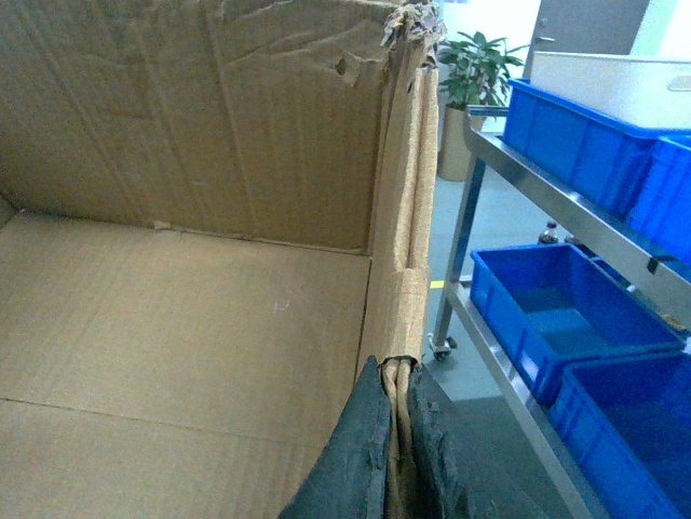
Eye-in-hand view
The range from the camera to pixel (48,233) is 341 millimeters.
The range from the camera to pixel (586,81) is 865 millimeters.
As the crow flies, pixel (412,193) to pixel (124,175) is 245 millimeters.
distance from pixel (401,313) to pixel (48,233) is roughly 350 millimeters
